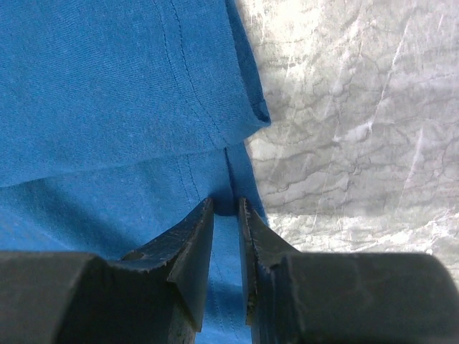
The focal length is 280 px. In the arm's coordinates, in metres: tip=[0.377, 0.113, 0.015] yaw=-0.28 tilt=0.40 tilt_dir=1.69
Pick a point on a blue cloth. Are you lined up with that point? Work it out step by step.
Blue cloth: at (133, 103)
Spot straight below the gripper: (226, 201)
Gap right in the image ~ -0.042 m
Gap up in the image ~ 0.052 m
Image right, in the arm's axes = (cos(yaw), sin(yaw)) = (cos(-0.28), sin(-0.28)) = (0.961, -0.276)
Image up, in the arm's axes = (-sin(yaw), cos(yaw)) = (0.276, 0.961)
Move = gap right * image right + gap up * image up = -0.042 * (0.961, -0.276) + 0.052 * (0.276, 0.961) = (-0.026, 0.062) m
Goal = tip + move = (0.377, 0.113) + (-0.026, 0.062) = (0.351, 0.175) m
Distance to move = sqrt((-0.026)**2 + 0.062**2) = 0.067 m
Lined up (within 0.02 m)? 0.067 >= 0.02, so no
